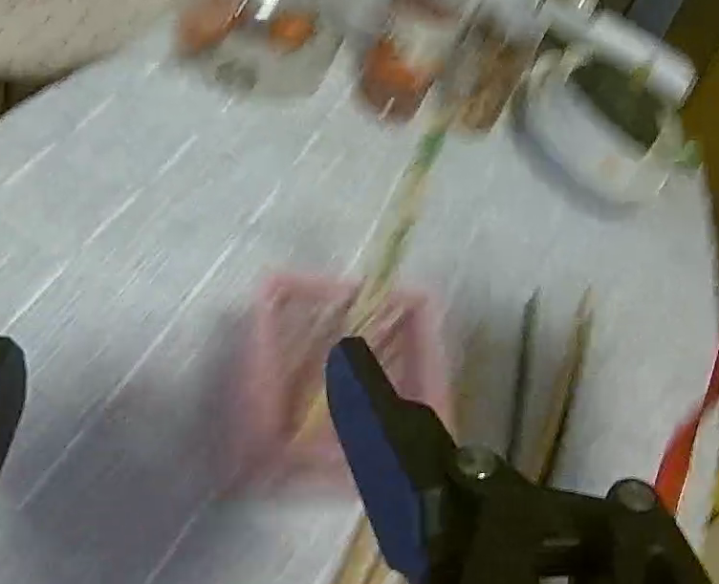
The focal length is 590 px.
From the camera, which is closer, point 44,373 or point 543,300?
point 44,373

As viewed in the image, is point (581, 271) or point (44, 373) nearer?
point (44, 373)

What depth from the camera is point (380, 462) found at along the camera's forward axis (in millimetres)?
96

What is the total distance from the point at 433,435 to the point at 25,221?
0.992 ft

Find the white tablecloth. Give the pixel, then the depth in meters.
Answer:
(48, 269), 0.296 meters

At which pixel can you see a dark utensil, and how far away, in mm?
(523, 364), 388 mm

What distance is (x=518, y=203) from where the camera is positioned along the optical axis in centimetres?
47.6

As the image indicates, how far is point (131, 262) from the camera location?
0.320m

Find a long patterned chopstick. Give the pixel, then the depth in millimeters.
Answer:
(402, 211), 422 millimeters

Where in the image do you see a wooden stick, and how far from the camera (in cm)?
(574, 374), 39.9 cm

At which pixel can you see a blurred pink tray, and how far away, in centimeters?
(296, 364), 27.4 centimeters

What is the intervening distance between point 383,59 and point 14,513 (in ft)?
1.299

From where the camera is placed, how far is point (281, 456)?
19.9 centimetres

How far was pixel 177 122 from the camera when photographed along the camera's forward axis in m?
0.392

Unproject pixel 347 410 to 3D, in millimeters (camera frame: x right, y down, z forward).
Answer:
(-2, 23, 113)

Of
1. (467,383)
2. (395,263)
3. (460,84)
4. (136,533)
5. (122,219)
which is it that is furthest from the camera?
(460,84)

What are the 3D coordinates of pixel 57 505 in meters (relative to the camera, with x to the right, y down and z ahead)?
(-0.132, 0.106, 0.237)

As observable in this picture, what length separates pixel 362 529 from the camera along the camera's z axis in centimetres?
28.9

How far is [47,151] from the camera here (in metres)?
0.336

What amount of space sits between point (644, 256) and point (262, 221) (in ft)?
1.183

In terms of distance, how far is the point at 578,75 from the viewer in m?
0.471

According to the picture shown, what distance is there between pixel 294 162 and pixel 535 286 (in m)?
0.202
